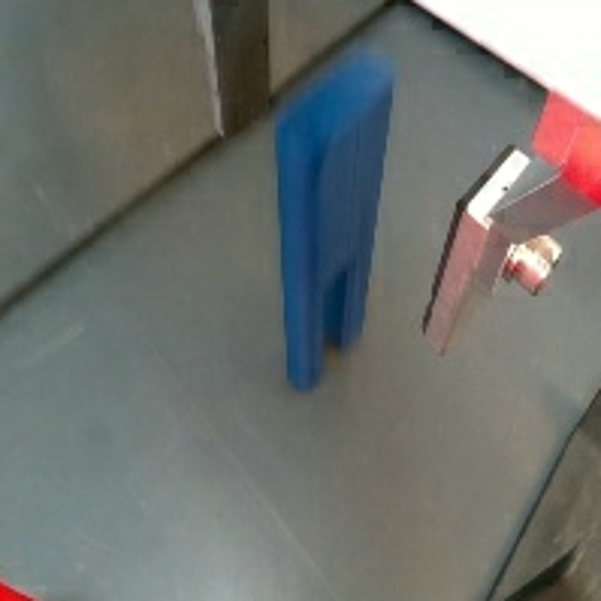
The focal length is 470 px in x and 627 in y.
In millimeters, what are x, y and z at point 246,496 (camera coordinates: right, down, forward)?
(-21, 57, 183)

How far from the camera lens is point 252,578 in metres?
0.170

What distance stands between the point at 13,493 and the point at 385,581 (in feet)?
0.476

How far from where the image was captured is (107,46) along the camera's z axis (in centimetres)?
23.1

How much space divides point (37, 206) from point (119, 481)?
10.6cm

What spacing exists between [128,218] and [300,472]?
137 millimetres

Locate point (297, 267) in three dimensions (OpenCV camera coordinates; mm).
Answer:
(-1, -8, 151)

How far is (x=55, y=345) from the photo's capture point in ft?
0.702

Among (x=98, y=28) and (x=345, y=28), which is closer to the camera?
(x=98, y=28)

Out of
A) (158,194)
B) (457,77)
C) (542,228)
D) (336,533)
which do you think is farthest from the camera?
(457,77)

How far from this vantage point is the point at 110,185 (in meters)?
0.236

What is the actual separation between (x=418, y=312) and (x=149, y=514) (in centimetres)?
13.2

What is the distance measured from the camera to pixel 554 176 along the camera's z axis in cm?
9.2

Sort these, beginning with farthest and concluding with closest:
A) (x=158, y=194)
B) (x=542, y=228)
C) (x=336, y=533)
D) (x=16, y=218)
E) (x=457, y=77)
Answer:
(x=457, y=77) → (x=158, y=194) → (x=16, y=218) → (x=336, y=533) → (x=542, y=228)

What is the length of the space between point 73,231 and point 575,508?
23.3 cm

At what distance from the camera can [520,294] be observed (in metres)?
0.224

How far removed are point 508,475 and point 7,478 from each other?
0.653ft

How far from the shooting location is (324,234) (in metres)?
0.146

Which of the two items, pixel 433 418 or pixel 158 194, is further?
pixel 158 194

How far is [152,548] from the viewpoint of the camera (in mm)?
175

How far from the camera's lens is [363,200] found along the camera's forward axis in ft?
0.513

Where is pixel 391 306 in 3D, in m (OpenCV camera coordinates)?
(0.042, 0.002, 0.222)

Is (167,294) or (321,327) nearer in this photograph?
(321,327)
